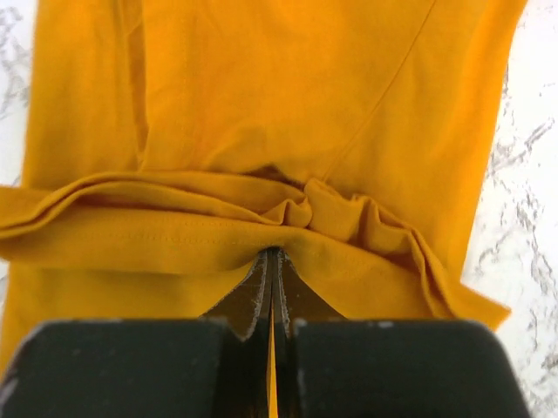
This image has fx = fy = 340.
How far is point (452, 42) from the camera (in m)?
0.154
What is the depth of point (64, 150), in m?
0.149
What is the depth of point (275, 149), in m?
0.153
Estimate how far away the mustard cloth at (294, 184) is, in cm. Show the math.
Actual size ~ 21.2 cm
Edge pixels: (22, 184), (480, 184)
Size in the image = 480 - 22 = 458 px
Distance from the camera = focal length * actual size / size in the image = 340 * 21.2 / 458 = 15.7 cm
